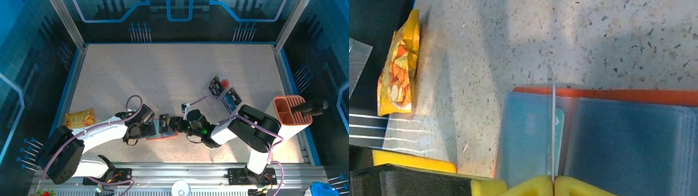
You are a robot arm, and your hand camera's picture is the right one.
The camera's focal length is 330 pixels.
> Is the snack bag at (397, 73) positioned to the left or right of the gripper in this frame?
left
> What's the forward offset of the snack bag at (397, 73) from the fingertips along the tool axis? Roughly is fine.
29 cm
